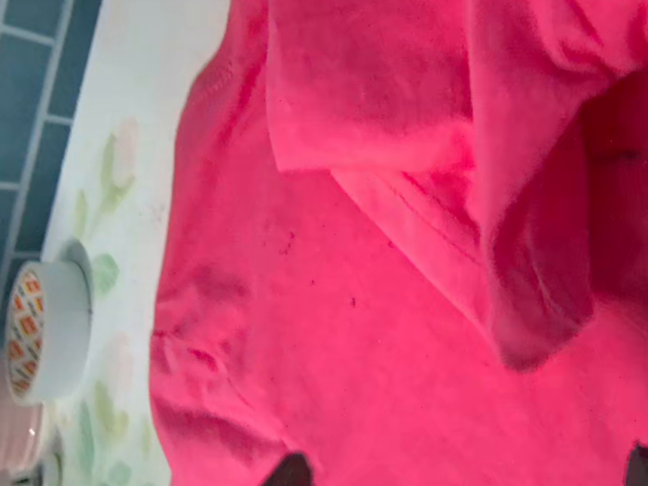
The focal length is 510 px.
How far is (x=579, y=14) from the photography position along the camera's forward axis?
0.348 ft

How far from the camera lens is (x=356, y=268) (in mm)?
199

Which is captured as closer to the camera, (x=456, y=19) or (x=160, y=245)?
(x=456, y=19)

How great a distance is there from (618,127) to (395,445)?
0.402 feet

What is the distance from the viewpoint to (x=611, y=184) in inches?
4.82

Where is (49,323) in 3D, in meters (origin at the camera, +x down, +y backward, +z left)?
(0.047, -0.407, 0.173)

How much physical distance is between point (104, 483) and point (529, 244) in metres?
0.346

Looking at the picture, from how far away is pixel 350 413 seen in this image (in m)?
0.197

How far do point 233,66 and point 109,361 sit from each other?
0.214m

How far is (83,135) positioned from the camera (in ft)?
1.501

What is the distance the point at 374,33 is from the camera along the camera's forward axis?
157 mm

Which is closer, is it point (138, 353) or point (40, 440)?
point (138, 353)

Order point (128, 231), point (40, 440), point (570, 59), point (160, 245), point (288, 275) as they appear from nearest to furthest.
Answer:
point (570, 59)
point (288, 275)
point (160, 245)
point (128, 231)
point (40, 440)

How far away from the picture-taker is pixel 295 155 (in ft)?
0.573

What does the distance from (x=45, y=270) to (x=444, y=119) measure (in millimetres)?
372

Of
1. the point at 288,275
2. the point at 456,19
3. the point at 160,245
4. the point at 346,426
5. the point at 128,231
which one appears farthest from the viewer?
the point at 128,231

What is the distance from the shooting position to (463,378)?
15.8 cm

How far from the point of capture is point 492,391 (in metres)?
0.150

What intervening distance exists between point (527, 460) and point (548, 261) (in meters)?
0.061

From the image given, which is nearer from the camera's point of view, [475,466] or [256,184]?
[475,466]

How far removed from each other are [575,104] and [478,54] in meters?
0.027

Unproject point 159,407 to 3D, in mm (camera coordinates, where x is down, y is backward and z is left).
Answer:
(76, -299, 77)

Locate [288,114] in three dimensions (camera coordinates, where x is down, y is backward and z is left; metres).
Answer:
(-0.040, -0.173, 0.010)
